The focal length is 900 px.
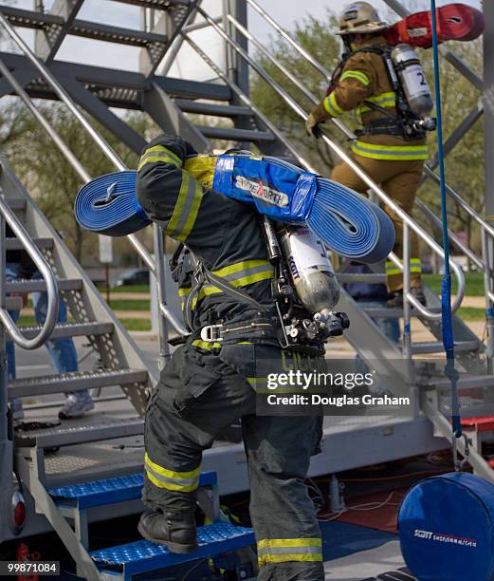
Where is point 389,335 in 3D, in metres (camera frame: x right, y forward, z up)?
(1.11, 7.04, -0.35)

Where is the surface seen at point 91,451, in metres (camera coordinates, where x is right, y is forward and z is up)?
(-0.84, 4.84, -0.87)

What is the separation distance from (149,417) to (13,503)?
0.90m

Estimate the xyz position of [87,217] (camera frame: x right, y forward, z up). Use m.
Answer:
(-0.62, 3.49, 0.28)

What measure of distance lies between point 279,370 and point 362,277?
291cm

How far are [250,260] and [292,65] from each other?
21452 mm

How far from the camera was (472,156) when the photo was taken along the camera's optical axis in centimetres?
2478

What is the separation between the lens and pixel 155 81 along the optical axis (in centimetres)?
698

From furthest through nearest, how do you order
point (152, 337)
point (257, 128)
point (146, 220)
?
point (152, 337) → point (257, 128) → point (146, 220)

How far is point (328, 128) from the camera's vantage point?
2166 centimetres

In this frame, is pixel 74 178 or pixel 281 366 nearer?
pixel 281 366

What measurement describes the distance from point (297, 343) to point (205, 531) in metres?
1.18

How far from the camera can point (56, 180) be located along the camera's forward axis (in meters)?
27.1

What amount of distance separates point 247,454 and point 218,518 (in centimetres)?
103

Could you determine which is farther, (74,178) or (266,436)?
(74,178)

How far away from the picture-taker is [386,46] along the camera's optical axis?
5648 millimetres

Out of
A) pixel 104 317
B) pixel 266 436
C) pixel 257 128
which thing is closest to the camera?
pixel 266 436

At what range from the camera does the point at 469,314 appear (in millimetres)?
18828

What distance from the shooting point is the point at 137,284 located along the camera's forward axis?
162 feet

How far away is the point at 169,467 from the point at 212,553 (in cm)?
67

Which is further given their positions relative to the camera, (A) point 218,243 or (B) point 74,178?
(B) point 74,178

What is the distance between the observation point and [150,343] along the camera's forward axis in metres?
14.6

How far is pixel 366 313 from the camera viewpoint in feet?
18.2
